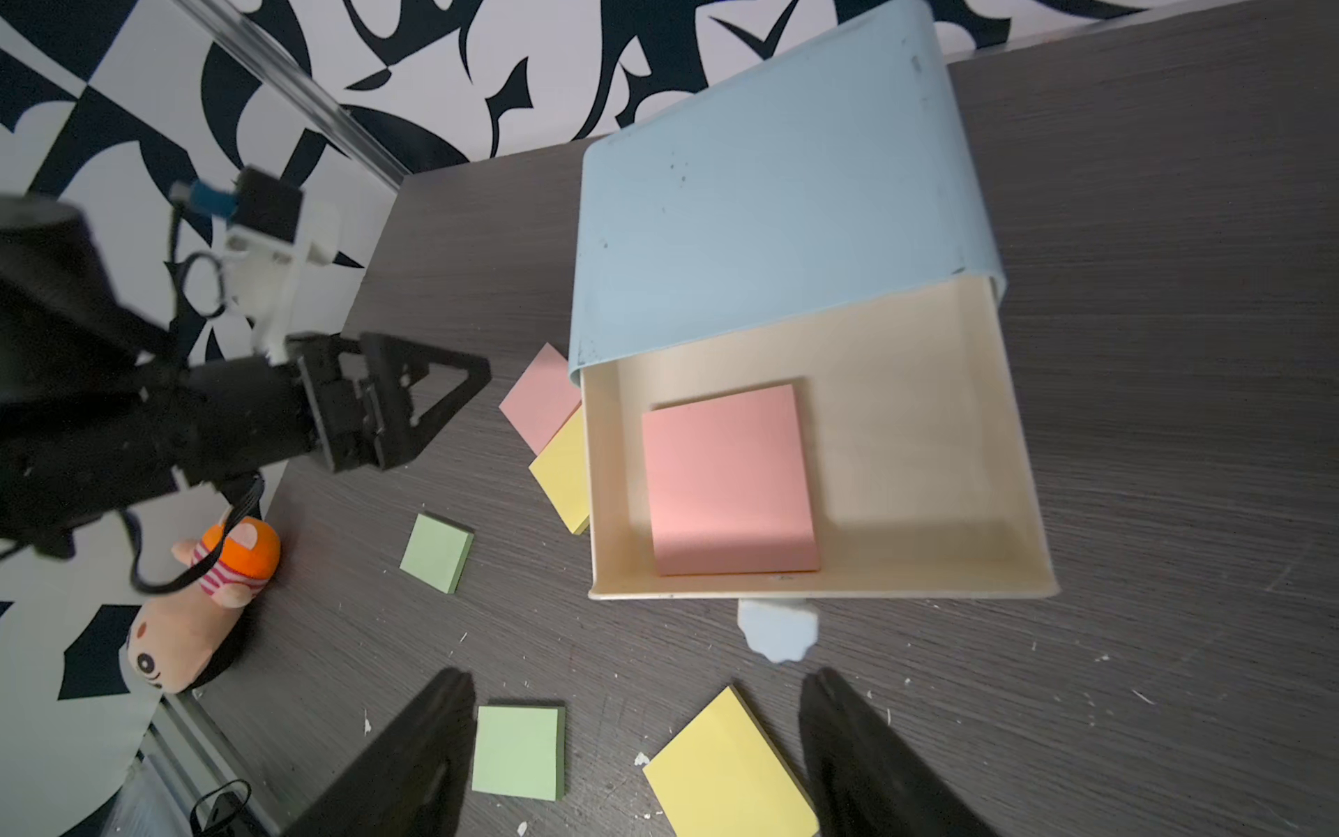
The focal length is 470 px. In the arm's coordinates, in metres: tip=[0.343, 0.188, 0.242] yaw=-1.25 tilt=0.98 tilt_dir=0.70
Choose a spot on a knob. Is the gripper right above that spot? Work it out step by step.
Knob: pixel (778, 632)
Spot straight below the gripper: (829, 661)
Error right in the image: about 0.003 m
Error up in the image: about 0.013 m
Image right, in the arm's axes = (cos(yaw), sin(yaw)) = (cos(-1.25), sin(-1.25)) = (0.315, -0.949)
Image up, in the arm's axes = (-sin(yaw), cos(yaw)) = (0.949, 0.315)
Move = error right * image right + error up * image up = 0.003 * (0.315, -0.949) + 0.013 * (0.949, 0.315) = (0.013, 0.001) m
Target = tip + move = (0.343, 0.188) + (0.013, 0.001) = (0.356, 0.189) m
Length of the move = sqrt(0.013^2 + 0.001^2) = 0.013 m
Lined up (within 0.02 m)? 0.013 < 0.02, so yes
